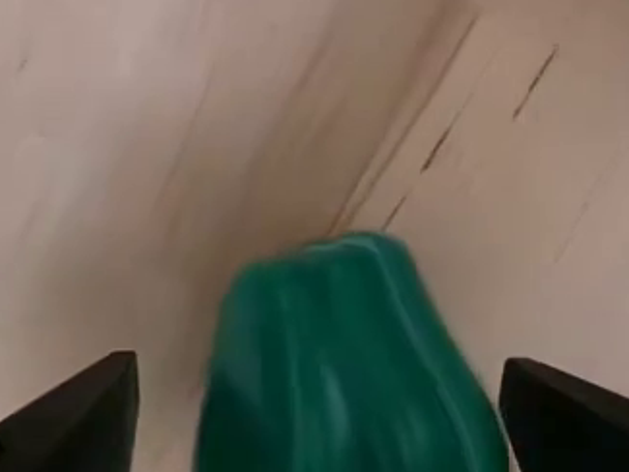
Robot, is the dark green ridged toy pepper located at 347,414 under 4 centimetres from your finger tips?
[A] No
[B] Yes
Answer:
B
